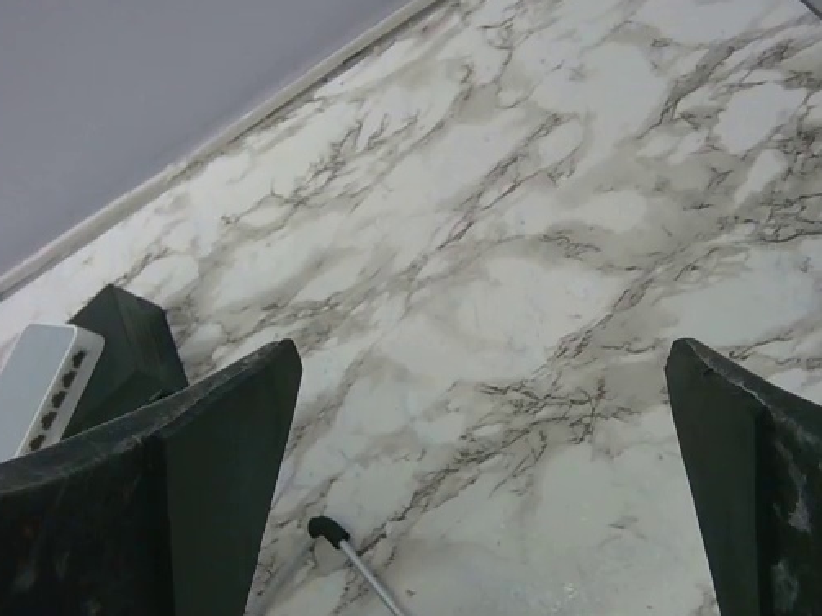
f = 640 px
In the photo, the thin pale rod at pixel <329, 533> is found to the left of the gripper.
Looking down the gripper's axis, the fingertips are behind the thin pale rod at pixel <329, 533> by 0.042 m.
